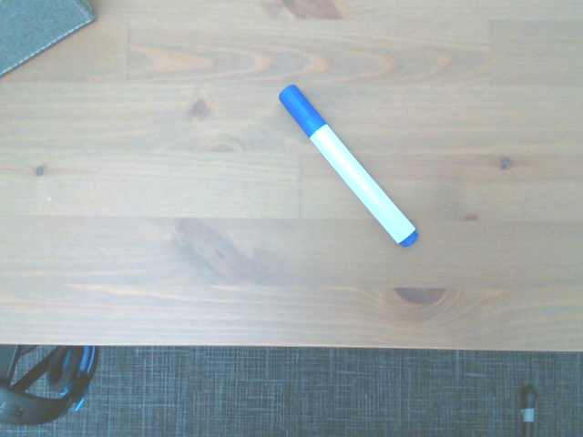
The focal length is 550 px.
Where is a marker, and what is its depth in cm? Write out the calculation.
Position in the image: (351, 169)
Opposite edges: (284, 90), (413, 243)
Size in the image = sqrt((413 - 284)^2 + (243 - 90)^2) = 200 px
Physical size ≈ 13.1 cm
Depth = focal length * physical size / size in the image = 550 * 13.1 / 200 = 36.0 cm
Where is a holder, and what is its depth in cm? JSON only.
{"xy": [35, 26], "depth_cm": 35.0}
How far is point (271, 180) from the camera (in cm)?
37.4
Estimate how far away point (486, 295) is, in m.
0.37
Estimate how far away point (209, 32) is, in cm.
37.9
